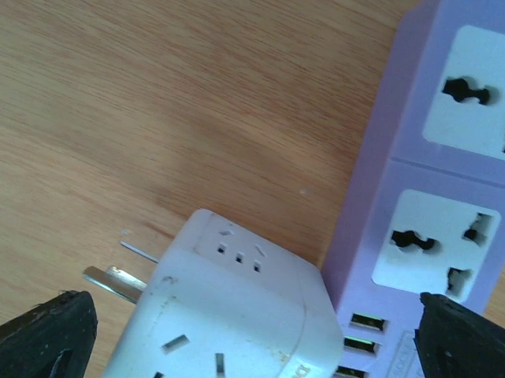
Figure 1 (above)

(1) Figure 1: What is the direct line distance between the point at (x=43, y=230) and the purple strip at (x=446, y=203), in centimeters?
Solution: 16 centimetres
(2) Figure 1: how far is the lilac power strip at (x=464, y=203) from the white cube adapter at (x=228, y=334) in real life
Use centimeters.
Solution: 8 centimetres
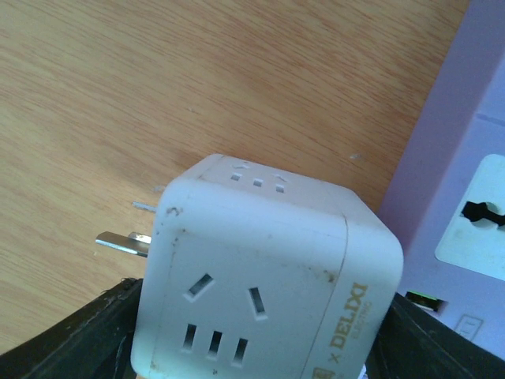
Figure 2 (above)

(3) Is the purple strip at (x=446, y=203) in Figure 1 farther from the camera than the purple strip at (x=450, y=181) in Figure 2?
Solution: yes
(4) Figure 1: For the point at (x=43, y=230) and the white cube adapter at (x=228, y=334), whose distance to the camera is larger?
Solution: the point at (x=43, y=230)
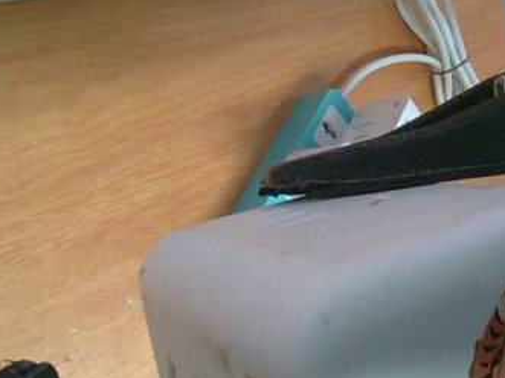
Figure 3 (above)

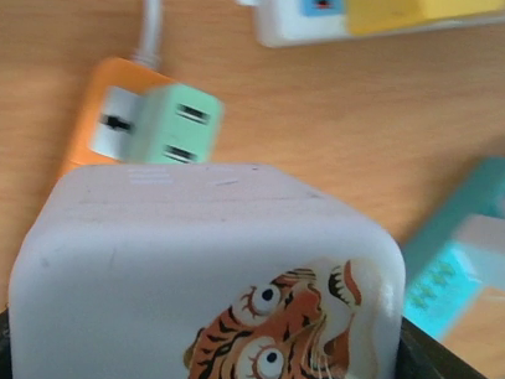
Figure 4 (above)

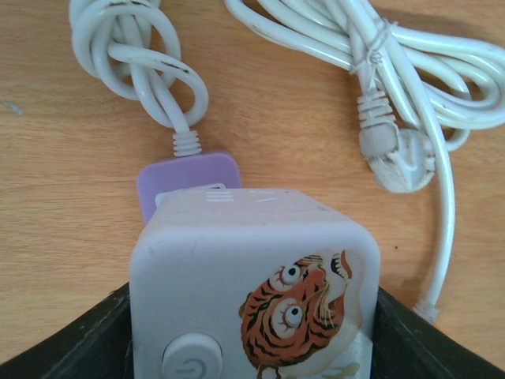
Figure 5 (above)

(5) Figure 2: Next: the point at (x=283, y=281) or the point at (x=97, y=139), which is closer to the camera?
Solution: the point at (x=283, y=281)
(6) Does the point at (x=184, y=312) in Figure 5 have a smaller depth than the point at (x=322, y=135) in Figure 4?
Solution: yes
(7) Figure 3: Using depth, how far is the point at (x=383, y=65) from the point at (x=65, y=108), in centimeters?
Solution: 27 centimetres
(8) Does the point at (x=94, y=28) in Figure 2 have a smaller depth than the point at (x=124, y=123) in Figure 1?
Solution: yes
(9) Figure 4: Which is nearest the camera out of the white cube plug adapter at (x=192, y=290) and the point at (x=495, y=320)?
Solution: the white cube plug adapter at (x=192, y=290)
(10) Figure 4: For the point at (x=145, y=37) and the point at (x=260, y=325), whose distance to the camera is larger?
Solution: the point at (x=145, y=37)
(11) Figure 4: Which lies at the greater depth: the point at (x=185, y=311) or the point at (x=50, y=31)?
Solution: the point at (x=50, y=31)
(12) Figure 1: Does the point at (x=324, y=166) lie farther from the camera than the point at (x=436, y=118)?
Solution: yes
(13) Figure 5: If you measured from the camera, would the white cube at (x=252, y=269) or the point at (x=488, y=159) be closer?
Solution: the white cube at (x=252, y=269)
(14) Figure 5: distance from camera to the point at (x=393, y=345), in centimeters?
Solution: 7 centimetres
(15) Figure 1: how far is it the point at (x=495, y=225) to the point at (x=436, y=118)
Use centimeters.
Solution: 4 centimetres
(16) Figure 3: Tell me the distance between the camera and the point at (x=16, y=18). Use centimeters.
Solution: 32 centimetres
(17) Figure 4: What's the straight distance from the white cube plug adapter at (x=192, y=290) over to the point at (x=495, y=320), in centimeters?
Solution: 43 centimetres
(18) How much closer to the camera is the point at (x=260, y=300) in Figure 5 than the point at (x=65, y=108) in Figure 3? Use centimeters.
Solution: 27 centimetres
